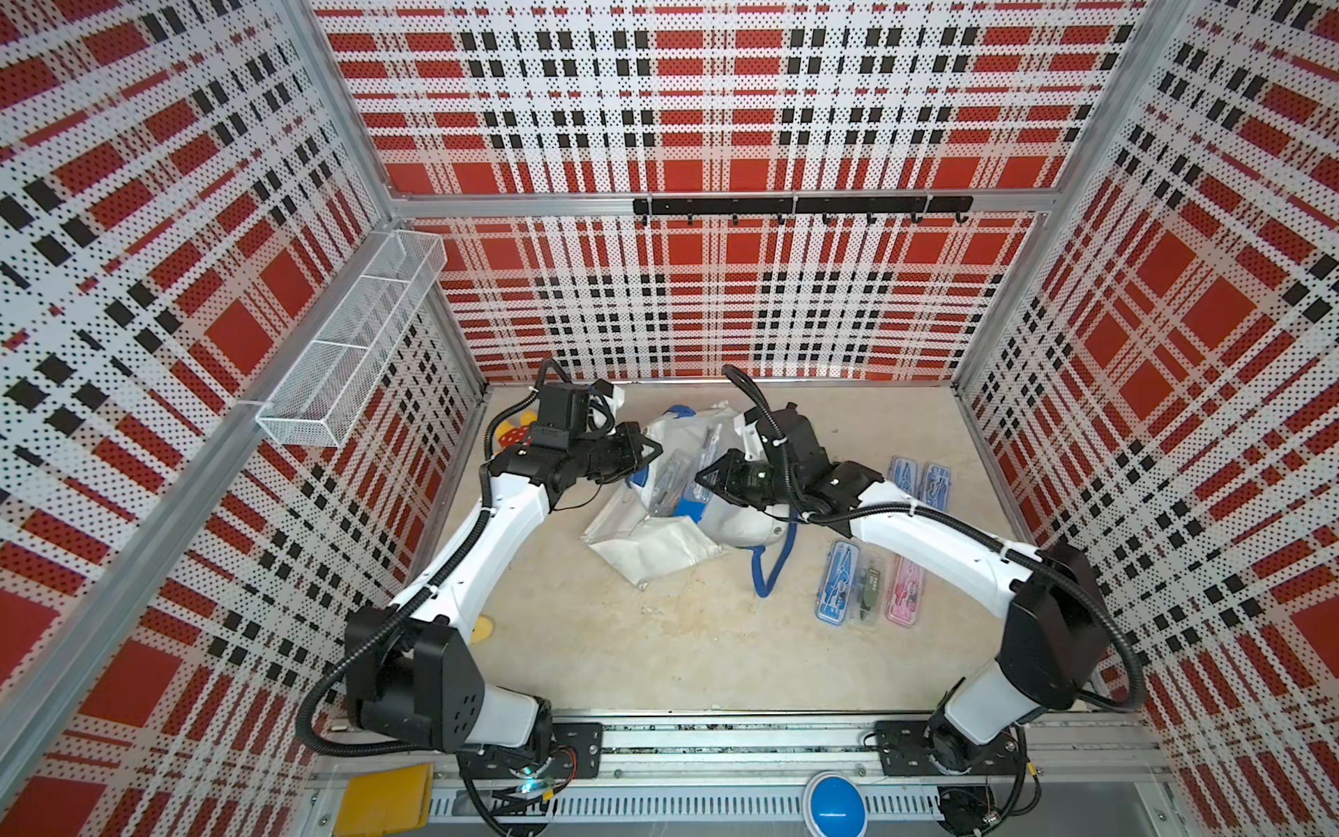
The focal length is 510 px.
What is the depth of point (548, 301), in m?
1.102
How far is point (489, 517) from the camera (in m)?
0.513
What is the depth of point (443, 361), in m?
1.135
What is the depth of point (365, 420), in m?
0.869
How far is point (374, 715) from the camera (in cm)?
43.3
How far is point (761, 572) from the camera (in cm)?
80.7
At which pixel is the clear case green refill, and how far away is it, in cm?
(865, 598), 88.2 cm
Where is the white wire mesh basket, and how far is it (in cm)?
(320, 402), 69.4 cm
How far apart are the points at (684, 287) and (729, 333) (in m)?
0.166
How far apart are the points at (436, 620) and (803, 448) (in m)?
0.421
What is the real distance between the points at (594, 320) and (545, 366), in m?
0.525
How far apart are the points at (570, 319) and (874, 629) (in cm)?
87.8
